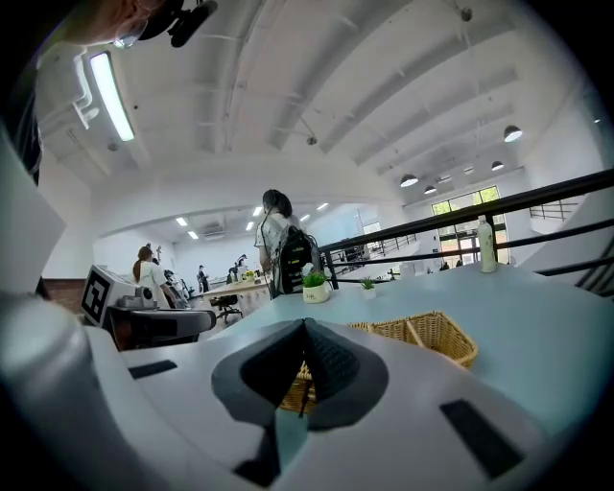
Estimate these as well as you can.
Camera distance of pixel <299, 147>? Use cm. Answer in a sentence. In camera coordinates, pixel <299, 147> has a depth of 317.8 centimetres.
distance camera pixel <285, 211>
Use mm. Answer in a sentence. Pixel <285, 211> lies at roughly 1065 millimetres from the camera.
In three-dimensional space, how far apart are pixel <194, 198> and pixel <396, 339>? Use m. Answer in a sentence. Measured point to point, pixel <194, 198> and pixel <396, 339> are 3.159 metres apart.
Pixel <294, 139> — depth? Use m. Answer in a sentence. In this image, the depth of pixel <294, 139> is roughly 2.865 metres.
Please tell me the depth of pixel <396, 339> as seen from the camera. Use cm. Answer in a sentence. Pixel <396, 339> is at a depth of 21.1 centimetres.
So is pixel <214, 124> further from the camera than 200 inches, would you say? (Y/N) N
